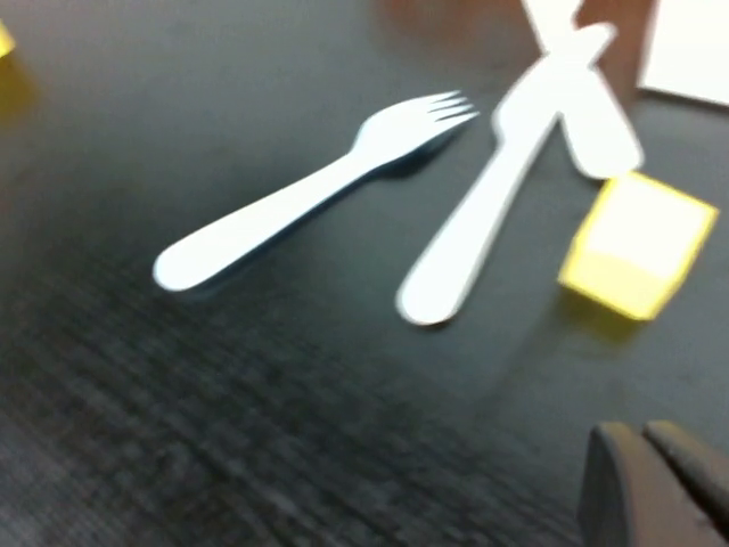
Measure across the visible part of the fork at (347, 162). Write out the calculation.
Actual size ≈ 16.0 cm
Endpoints: (155, 279), (460, 94)
Apparent size = √((460 − 155)² + (279 − 94)²) = 357 px
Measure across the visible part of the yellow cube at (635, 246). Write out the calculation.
Actual size ≈ 5.0 cm
Endpoints: (606, 305), (666, 186)
Apparent size = √((666 − 606)² + (305 − 186)²) = 133 px
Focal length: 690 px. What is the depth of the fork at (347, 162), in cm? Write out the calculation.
Distance = focal length × actual size ÷ apparent size = 690 × 16.0 ÷ 357 = 30.9 cm
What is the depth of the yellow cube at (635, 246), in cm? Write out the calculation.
Distance = focal length × actual size ÷ apparent size = 690 × 5.0 ÷ 133 = 25.9 cm
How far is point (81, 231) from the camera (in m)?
0.297
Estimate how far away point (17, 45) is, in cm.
34.2
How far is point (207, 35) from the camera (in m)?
0.338
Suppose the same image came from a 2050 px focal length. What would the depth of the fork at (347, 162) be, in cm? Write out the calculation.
Distance = focal length × actual size ÷ apparent size = 2050 × 16.0 ÷ 357 = 91.9 cm
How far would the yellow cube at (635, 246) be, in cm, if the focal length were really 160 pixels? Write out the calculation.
Distance = focal length × actual size ÷ apparent size = 160 × 5.0 ÷ 133 = 6.0 cm
